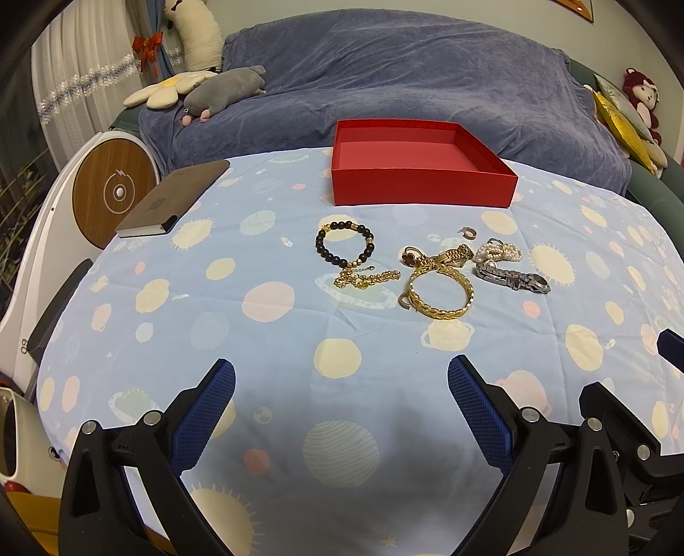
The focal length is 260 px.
Which one's further back, the silver watch near (513, 278) or the brown notebook near (172, 198)? The brown notebook.
Check if the blue cover near (406, 72) is closer to camera than the open red box near (421, 182). True or false? False.
What depth would a depth sensor at the camera report for point (259, 97), in millimeters? Roughly is fine. 936 mm.
Point (237, 423) vs point (412, 309): is the first one nearer the camera? True or false? True.
